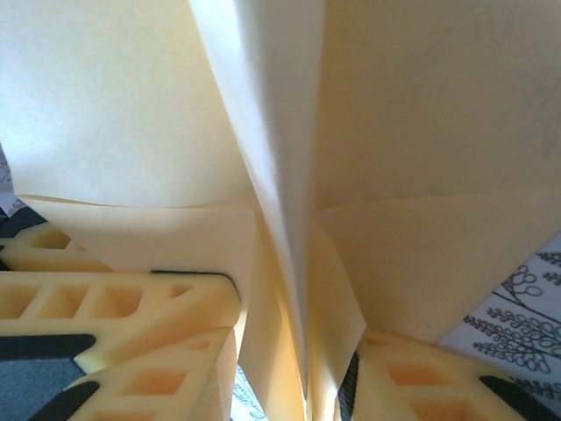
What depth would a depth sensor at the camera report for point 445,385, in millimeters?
61
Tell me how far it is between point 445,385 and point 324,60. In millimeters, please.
63
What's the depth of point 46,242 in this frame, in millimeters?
96
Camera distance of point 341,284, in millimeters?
79
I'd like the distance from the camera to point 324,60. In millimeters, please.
64
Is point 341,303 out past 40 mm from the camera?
yes
